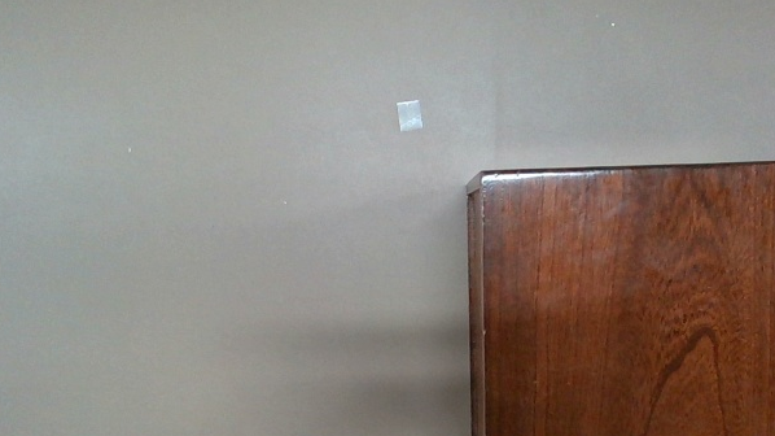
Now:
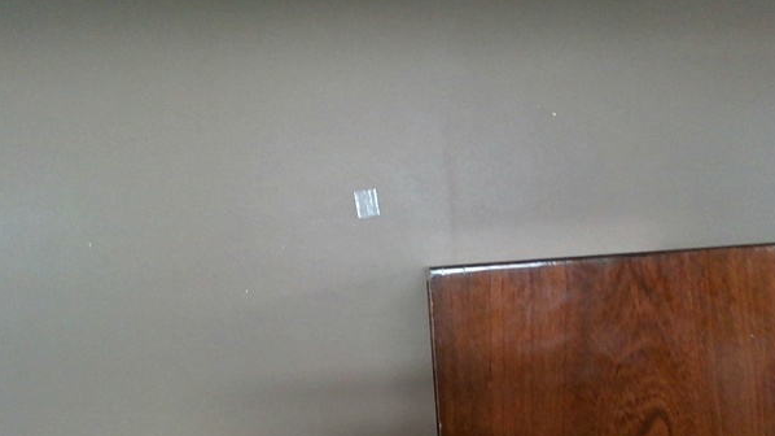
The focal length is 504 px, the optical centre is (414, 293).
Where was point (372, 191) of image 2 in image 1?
[416, 103]
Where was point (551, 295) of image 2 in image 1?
[606, 205]
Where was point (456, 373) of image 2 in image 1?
[503, 280]
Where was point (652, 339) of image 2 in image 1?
[707, 255]
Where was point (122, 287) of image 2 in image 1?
[162, 195]
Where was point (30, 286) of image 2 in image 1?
[73, 190]
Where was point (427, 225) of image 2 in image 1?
[470, 140]
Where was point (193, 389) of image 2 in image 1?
[232, 299]
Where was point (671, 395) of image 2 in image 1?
[721, 313]
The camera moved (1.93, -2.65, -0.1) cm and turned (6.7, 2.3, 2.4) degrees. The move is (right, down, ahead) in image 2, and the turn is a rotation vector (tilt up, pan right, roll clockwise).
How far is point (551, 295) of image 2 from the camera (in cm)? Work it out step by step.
Match in image 1: (606, 205)
Lens distortion: small
Without the rotation = (606, 205) rotated by (-6.7, -2.3, -2.4) degrees = (578, 258)
Disparity in y = 258 - 295 = -37 px
Pixels from centre = 258 - 293 = -35 px
Depth = (focal length × move down - pixels from centre × move ahead) / disparity = (504 × (-2.65) - (-35) × (-0.1)) / (-37) = (-1335.6 - 3.5) / (-37) = -1339.1 / (-37) = 36.2 cm
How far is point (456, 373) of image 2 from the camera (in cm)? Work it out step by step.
Match in image 1: (503, 280)
Lens distortion: small
Without the rotation = (503, 280) rotated by (-6.7, -2.3, -2.4) degrees = (483, 336)
Disparity in y = 336 - 373 = -37 px
Pixels from centre = 336 - 293 = 43 px
Depth = (focal length × move down - pixels from centre × move ahead) / disparity = (504 × (-2.65) - 43 × (-0.1)) / (-37) = (-1335.6 - (-4.3)) / (-37) = -1331.3 / (-37) = 36.0 cm
